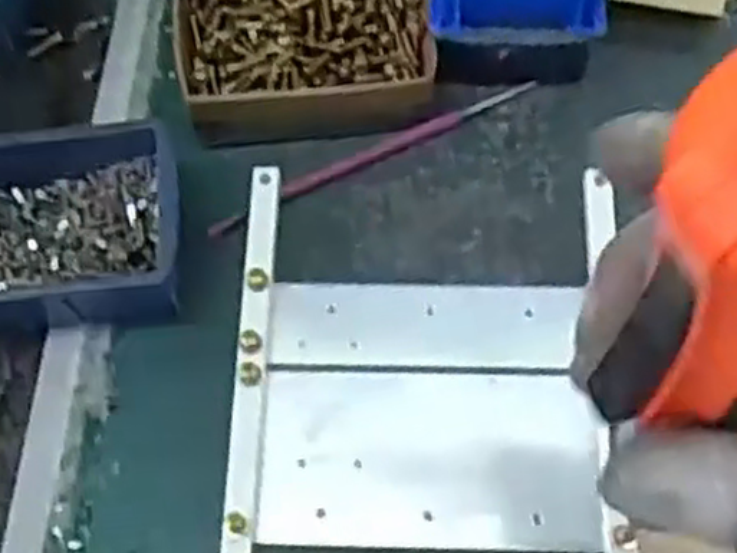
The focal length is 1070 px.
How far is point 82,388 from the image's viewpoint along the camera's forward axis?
1.822 ft

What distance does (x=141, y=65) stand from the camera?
2.108 feet

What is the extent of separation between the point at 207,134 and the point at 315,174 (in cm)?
6.4

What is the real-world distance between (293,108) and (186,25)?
0.08m

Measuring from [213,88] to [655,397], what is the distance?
1.361 feet

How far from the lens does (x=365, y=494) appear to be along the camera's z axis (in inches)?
18.37

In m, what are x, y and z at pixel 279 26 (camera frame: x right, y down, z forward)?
(-0.051, -0.142, 0.607)

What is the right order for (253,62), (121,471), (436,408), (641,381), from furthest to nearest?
1. (253,62)
2. (121,471)
3. (436,408)
4. (641,381)

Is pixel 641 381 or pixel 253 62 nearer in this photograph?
pixel 641 381

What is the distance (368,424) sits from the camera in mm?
480

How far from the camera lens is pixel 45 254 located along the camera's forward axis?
571 millimetres

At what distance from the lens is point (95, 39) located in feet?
2.17

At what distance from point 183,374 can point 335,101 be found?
16.8 cm

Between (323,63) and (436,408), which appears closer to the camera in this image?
(436,408)

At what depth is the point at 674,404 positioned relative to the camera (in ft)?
0.72

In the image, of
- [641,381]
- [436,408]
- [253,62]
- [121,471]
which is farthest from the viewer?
[253,62]

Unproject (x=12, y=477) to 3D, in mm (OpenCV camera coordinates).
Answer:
(-175, 99, 540)

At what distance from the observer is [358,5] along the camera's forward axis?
0.61 m

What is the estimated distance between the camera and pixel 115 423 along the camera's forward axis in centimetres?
54.4

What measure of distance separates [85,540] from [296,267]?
0.17 meters

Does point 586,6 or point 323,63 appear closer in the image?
point 586,6

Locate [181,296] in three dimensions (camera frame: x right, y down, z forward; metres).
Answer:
(-0.097, 0.010, 0.564)

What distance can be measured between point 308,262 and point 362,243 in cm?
3.2
